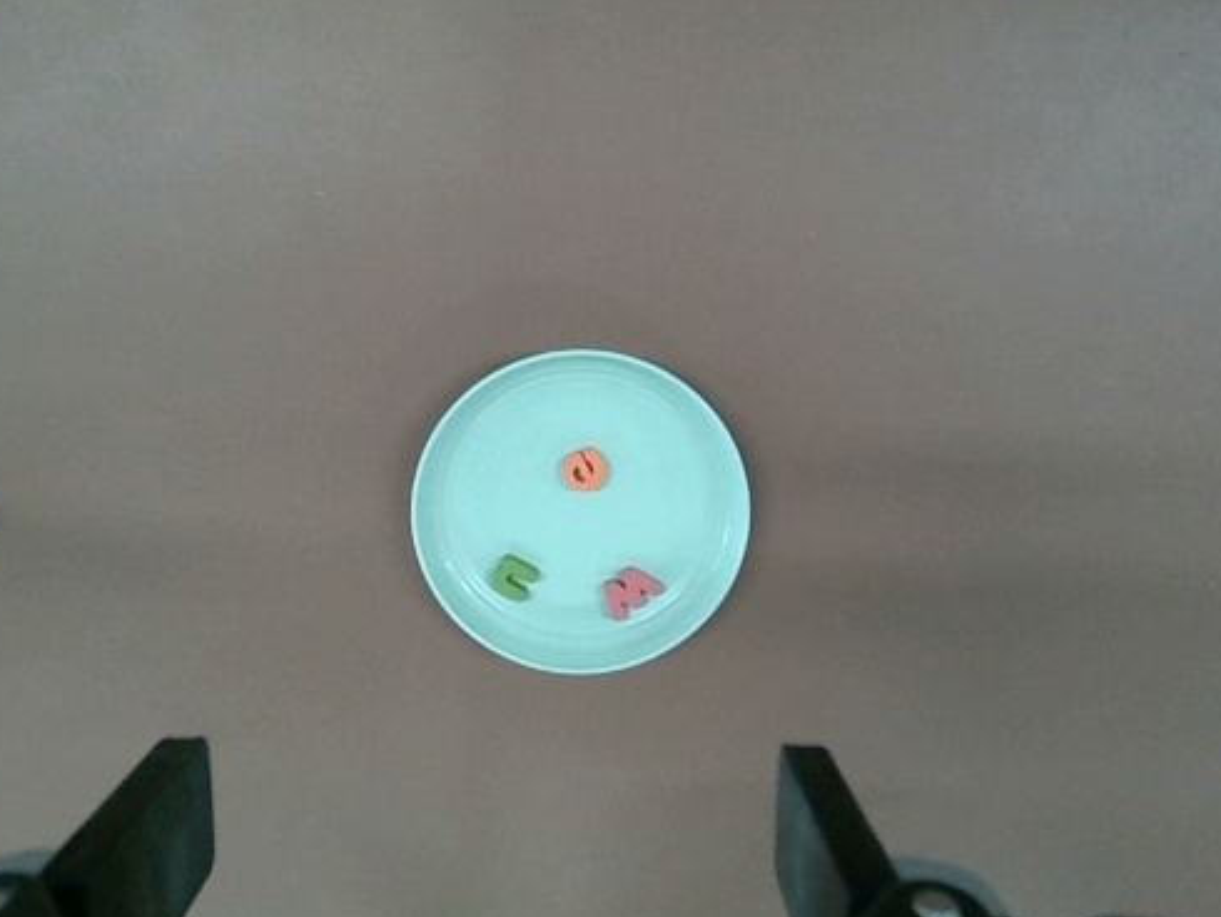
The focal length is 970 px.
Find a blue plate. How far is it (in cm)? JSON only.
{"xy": [497, 497], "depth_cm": 58.5}
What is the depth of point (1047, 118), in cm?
54.0
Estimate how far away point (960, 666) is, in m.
0.607
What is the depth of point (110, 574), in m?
0.608
